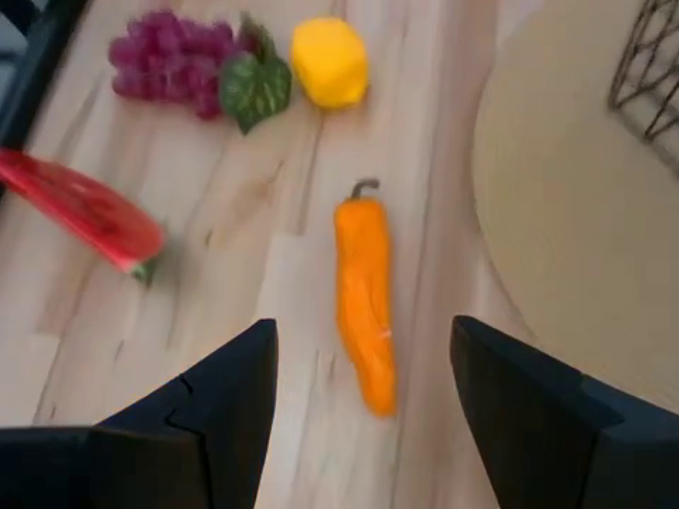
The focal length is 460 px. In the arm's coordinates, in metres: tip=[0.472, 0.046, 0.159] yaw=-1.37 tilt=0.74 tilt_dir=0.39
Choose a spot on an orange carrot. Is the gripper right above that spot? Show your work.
Orange carrot: pixel (367, 299)
Where the gripper would land: (388, 394)
Gap right in the image ~ -0.009 m
Gap up in the image ~ 0.051 m
Image right, in the arm's axes = (cos(yaw), sin(yaw)) = (cos(-1.37), sin(-1.37)) = (0.199, -0.980)
Image up, in the arm's axes = (-sin(yaw), cos(yaw)) = (0.980, 0.199)
Move = gap right * image right + gap up * image up = -0.009 * (0.199, -0.980) + 0.051 * (0.980, 0.199) = (0.048, 0.019) m
Goal = tip + move = (0.472, 0.046) + (0.048, 0.019) = (0.520, 0.065) m
Distance to move = sqrt(0.048**2 + 0.019**2) = 0.052 m
Lined up (within 0.02 m)? 0.052 >= 0.02, so no
